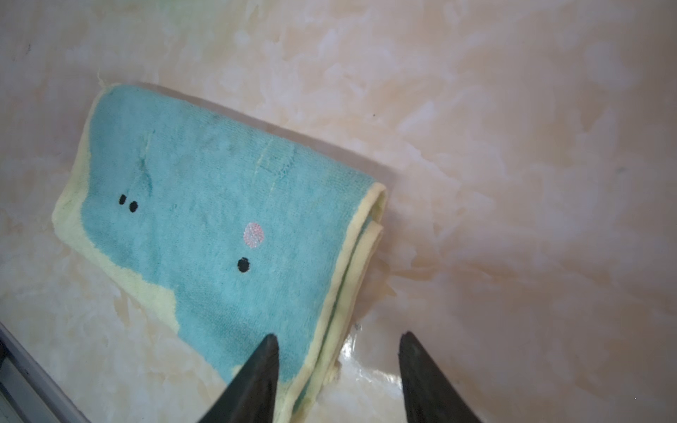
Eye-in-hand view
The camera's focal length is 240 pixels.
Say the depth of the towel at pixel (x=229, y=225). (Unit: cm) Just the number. 14.9
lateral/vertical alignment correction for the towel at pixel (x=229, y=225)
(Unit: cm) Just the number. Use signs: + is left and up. [6.6, 1.3]
